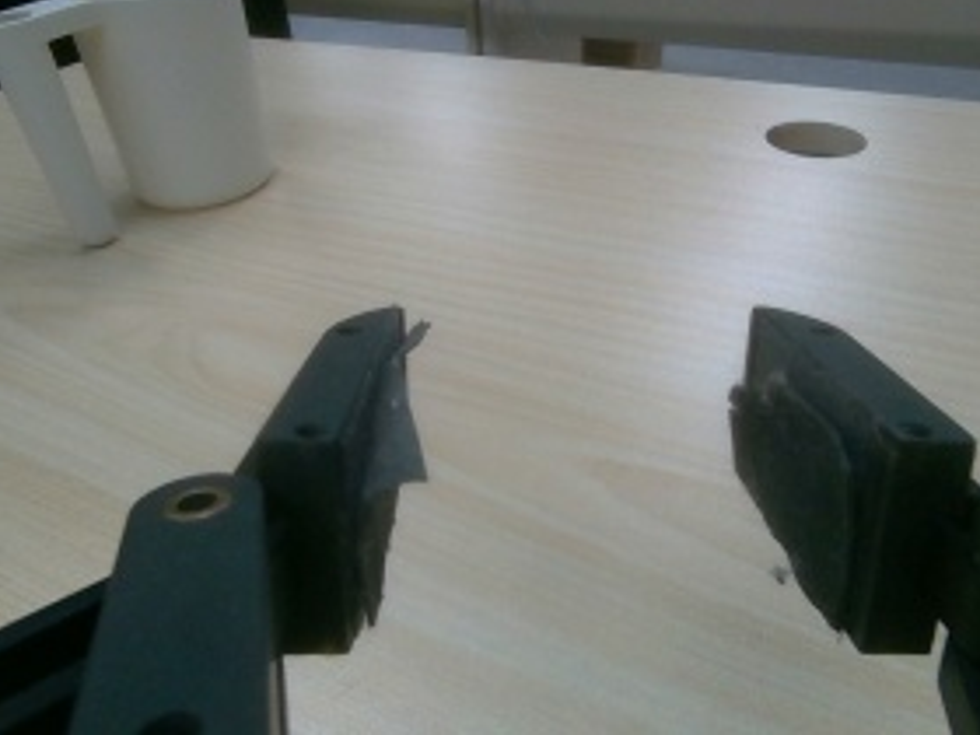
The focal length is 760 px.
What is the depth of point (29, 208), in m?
0.374
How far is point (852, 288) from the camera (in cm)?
28.1
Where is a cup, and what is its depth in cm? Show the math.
Pixel: (176, 82)
Endpoints: (21, 134), (250, 59)
Apparent span = √((250 − 21)² + (134 − 59)²) = 241 px
Real span ≈ 9.8 cm
Depth = focal length × real span ÷ apparent span = 760 × 9.8 ÷ 241 = 30.9 cm
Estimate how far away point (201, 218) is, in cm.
35.5
